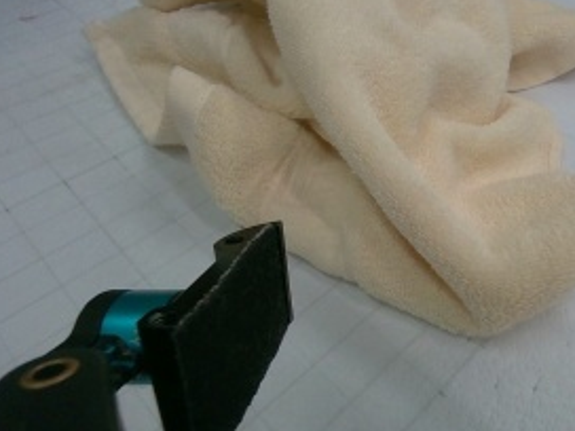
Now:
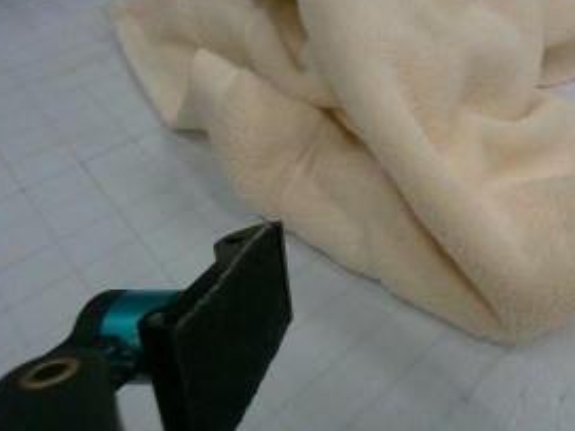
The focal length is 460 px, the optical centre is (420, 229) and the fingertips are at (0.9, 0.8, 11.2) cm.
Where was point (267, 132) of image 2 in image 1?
[244, 144]
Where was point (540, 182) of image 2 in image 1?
[508, 183]
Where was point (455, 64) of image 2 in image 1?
[422, 73]
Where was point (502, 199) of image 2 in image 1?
[472, 200]
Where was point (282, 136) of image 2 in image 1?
[259, 148]
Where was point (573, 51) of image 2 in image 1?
[542, 56]
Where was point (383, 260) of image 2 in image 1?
[359, 263]
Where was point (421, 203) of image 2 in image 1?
[391, 207]
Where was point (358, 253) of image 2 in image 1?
[335, 258]
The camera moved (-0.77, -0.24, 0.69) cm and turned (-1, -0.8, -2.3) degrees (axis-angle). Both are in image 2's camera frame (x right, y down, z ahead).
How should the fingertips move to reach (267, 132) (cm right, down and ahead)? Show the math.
Match in image 1: (244, 144)
Lens distortion: small
With the camera's turn undone = (244, 144) rotated by (1, 0.8, 2.3) degrees = (254, 129)
Disparity in x = 254 - 267 = -13 px
Pixels from centre = 254 - 420 = -166 px
Depth = (focal length * move right - pixels from centre * move ahead) / disparity = (460 * (-0.77) - (-166) * 0.69) / (-13) = (-354.2 - (-114.54)) / (-13) = -239.66 / (-13) = 18.4 cm
Right of the camera = (x - centre x) * depth / focal length = (267 - 420) * 18.4 / 460 = -6.1 cm
Down from the camera = (y - centre y) * depth / focal length = (132 - 229) * 18.4 / 460 = -3.9 cm
Offset = (right, down, depth) - fingertips = (-6.1, -3.9, 18.4) - (0.9, 0.8, 11.2) = (-7.0, -4.7, 7.2) cm
Is that point where the fingertips would close? no
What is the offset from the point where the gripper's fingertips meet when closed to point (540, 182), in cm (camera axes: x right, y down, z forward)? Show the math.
Match in image 1: (508, 183)
Lens distortion: small
With the camera's turn undone = (508, 183) rotated by (1, 0.8, 2.3) degrees = (517, 178)
Disparity in x = 517 - 540 = -23 px
Pixels from centre = 517 - 420 = 97 px
Depth = (focal length * move right - pixels from centre * move ahead) / disparity = (460 * (-0.77) - 97 * 0.69) / (-23) = (-354.2 - 66.93) / (-23) = -421.13 / (-23) = 18.3 cm
Right of the camera = (x - centre x) * depth / focal length = (540 - 420) * 18.3 / 460 = 4.8 cm
Down from the camera = (y - centre y) * depth / focal length = (182 - 229) * 18.3 / 460 = -1.9 cm
Offset = (right, down, depth) - fingertips = (4.8, -1.9, 18.3) - (0.9, 0.8, 11.2) = (3.9, -2.7, 7.1) cm
Is that point where the fingertips would close? no
